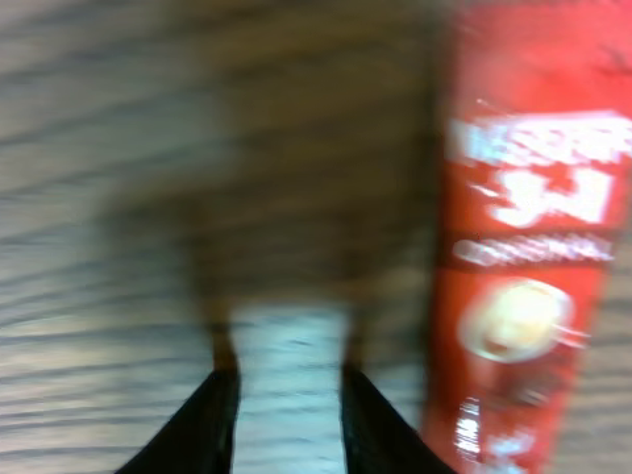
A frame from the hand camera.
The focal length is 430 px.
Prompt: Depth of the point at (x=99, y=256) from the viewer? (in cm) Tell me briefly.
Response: The depth of the point at (x=99, y=256) is 7.8 cm.

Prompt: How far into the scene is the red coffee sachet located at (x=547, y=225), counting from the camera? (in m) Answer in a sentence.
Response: The camera sees the red coffee sachet located at (x=547, y=225) at a depth of 0.072 m.

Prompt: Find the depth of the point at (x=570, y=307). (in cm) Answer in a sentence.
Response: In this image, the depth of the point at (x=570, y=307) is roughly 7.9 cm.

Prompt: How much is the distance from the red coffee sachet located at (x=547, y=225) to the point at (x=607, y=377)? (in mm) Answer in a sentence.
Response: Going straight from the red coffee sachet located at (x=547, y=225) to the point at (x=607, y=377) covers 49 mm.

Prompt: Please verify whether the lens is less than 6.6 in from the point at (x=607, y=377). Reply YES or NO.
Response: YES.

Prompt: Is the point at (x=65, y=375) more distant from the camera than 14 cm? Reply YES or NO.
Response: NO.

